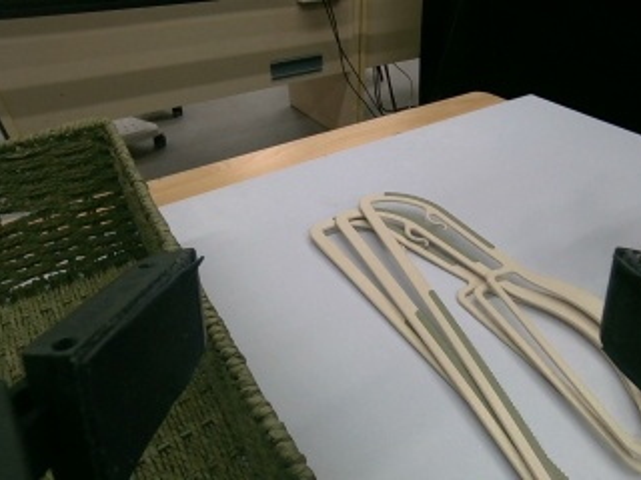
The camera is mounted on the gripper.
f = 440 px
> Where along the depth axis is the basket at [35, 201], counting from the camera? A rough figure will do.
About 32 cm
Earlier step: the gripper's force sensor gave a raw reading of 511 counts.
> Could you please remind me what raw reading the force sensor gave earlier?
511 counts
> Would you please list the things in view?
Hangers, woven basket, table, gripper fingers, cables
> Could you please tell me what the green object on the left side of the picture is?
A woven basket
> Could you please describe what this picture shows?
A gripper's dark fingers are held over a table with a white surface, where a few beige clothes hangers lie beside a green woven basket.
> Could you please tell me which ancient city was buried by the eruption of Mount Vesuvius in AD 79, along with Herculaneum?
Pompeii
